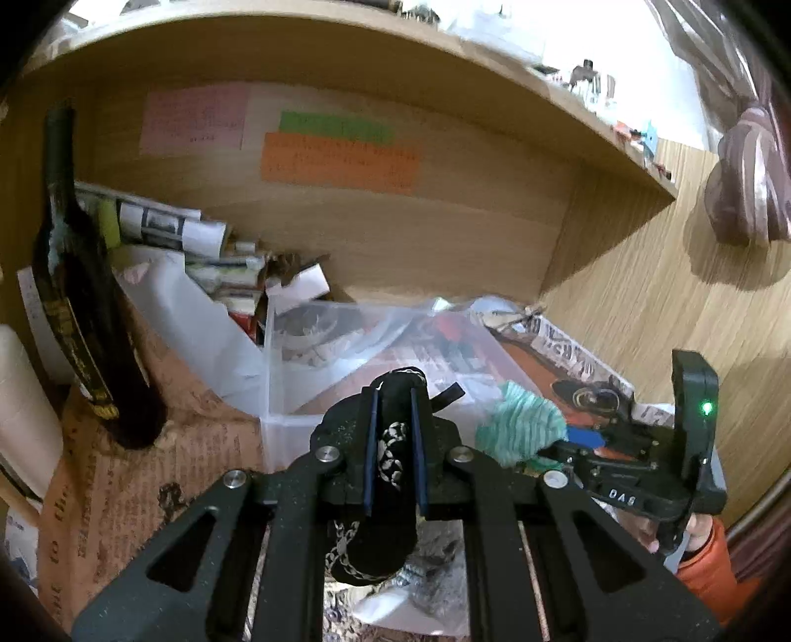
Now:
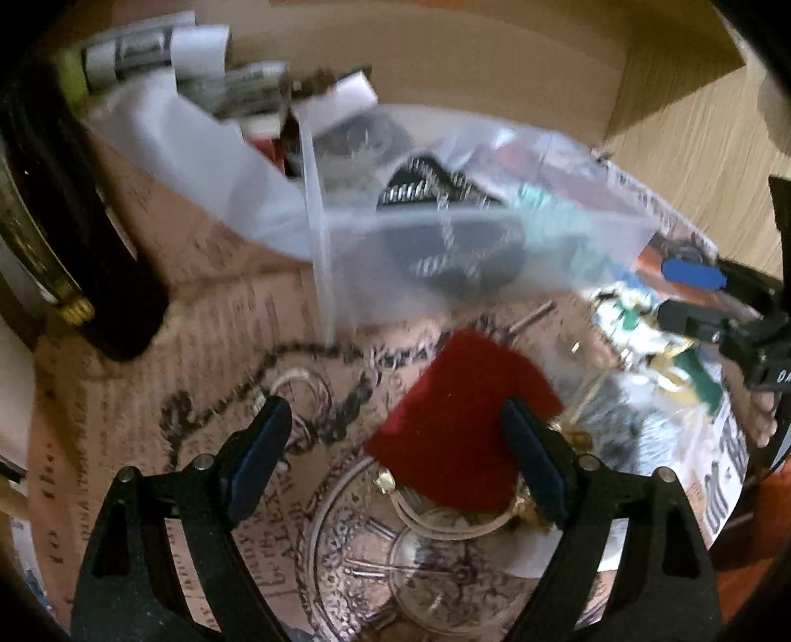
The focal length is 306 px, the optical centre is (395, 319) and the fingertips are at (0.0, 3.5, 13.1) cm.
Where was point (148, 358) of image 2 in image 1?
[151, 454]
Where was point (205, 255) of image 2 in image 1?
[198, 401]
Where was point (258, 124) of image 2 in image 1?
[240, 304]
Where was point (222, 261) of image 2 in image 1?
[208, 408]
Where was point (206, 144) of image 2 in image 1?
[203, 317]
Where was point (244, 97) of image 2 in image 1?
[231, 285]
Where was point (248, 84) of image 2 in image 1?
[235, 273]
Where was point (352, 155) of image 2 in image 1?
[305, 334]
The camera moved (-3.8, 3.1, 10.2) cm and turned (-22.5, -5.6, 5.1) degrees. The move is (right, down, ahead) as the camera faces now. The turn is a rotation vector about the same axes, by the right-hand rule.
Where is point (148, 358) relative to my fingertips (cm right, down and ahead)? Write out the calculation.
In image 1: (151, 454)
Lens distortion: too large to triangulate
Estimated depth ≈ 14.0 cm
Right of the camera ≈ -15.1 cm
Down from the camera ≈ 2.4 cm
From the fingertips = (right, down, depth) − fingertips = (-15.1, 2.4, 14.0) − (0.0, 3.5, 13.1) = (-15.1, -1.1, 0.9) cm
Is that point where the fingertips would close? no
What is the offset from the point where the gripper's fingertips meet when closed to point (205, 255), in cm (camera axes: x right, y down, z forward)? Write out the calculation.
In image 1: (198, 401)
Lens distortion: too large to triangulate
Estimated depth ≈ 15.0 cm
Right of the camera ≈ -11.1 cm
Down from the camera ≈ -3.8 cm
From the fingertips = (right, down, depth) − fingertips = (-11.1, -3.8, 15.0) − (0.0, 3.5, 13.1) = (-11.1, -7.3, 1.9) cm
Is that point where the fingertips would close? no
